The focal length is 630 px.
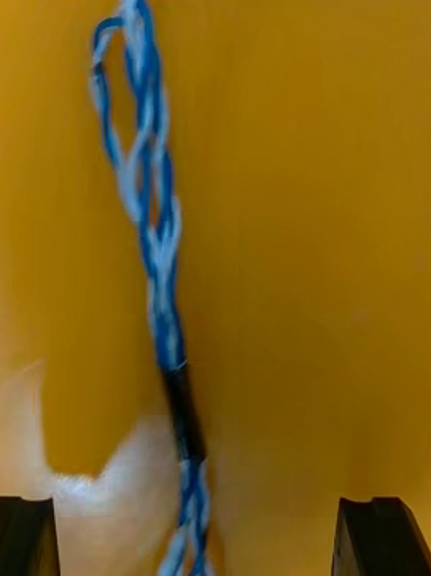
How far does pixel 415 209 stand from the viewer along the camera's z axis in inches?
3.75

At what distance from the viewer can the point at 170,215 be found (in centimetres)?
9.7

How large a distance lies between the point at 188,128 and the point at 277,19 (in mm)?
20

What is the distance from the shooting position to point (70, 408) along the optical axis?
11.2cm

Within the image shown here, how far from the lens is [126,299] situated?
0.103 meters

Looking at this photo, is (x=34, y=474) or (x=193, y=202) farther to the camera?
(x=34, y=474)

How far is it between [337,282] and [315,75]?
3.3cm

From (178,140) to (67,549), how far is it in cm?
8.1

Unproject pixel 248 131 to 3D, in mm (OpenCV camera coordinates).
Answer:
(5, -23, 92)

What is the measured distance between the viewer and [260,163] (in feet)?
0.308

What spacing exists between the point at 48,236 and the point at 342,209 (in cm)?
4.7

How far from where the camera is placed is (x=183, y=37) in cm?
8.7

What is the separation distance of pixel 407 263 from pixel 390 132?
21 mm

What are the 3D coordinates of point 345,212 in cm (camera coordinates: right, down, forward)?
(2.0, -1.2, 9.6)

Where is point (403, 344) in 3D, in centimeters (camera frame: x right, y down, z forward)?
(3.0, 0.9, 10.4)

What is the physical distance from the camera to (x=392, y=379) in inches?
4.22

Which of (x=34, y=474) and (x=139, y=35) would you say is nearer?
(x=139, y=35)

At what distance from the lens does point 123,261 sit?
0.331 feet

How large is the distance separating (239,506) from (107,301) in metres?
0.046

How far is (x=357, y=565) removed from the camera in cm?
9.3

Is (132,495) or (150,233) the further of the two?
(132,495)
